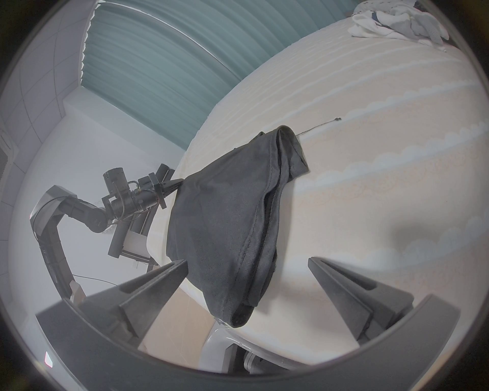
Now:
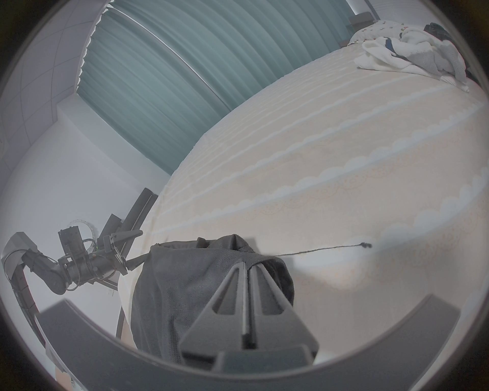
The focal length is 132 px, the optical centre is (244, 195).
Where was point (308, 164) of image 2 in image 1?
[306, 97]
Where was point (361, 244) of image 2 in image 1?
[335, 119]
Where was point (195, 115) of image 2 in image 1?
[206, 88]
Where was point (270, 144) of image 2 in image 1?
[281, 94]
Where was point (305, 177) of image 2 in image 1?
[304, 103]
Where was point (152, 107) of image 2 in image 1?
[162, 85]
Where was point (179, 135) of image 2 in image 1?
[191, 110]
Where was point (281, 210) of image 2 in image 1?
[290, 121]
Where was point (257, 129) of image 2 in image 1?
[269, 87]
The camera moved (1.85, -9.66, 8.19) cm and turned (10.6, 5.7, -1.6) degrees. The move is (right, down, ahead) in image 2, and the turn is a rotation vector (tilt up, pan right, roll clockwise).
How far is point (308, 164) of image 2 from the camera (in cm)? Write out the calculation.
Match in image 1: (306, 97)
Lens distortion: too large to triangulate
Estimated depth ≈ 14.3 cm
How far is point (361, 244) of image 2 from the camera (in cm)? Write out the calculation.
Match in image 1: (335, 119)
Lens distortion: too large to triangulate
Estimated depth ≈ 6.9 cm
